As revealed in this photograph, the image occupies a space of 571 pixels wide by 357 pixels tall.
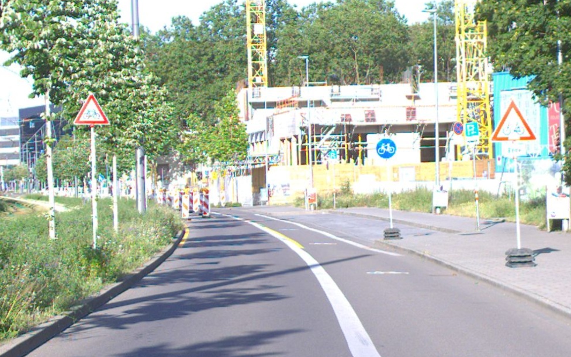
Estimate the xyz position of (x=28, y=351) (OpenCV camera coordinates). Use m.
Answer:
(-2.25, 1.51, 17.58)

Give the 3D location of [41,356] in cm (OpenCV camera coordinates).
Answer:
(-221, 160, 1810)

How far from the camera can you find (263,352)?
18.9 meters

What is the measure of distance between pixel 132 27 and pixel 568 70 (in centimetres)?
1445

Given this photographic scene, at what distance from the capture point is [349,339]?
20.4 metres

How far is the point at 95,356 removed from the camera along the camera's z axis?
1821 centimetres

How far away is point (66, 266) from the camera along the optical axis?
83.9 ft

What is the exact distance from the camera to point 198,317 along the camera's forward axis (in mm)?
23665

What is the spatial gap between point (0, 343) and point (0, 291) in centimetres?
404

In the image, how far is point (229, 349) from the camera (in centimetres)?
1919

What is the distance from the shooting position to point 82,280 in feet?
82.0

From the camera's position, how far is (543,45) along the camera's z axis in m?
54.8

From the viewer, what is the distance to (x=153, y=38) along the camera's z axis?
44277 mm

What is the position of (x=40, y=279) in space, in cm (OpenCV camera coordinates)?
(-289, 118, 2357)
